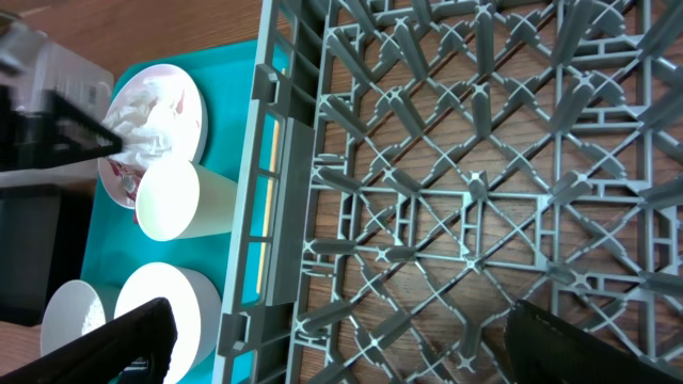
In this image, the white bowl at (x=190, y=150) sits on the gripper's left.
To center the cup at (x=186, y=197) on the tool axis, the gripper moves 13.3 cm to the left and 5.9 cm down.
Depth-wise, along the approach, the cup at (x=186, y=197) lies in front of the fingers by 19.7 cm.
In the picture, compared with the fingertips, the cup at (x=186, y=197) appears higher.
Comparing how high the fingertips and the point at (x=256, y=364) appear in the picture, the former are higher.
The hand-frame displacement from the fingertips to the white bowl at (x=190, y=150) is 18.0 cm to the left, 5.8 cm down and 32.5 cm forward.
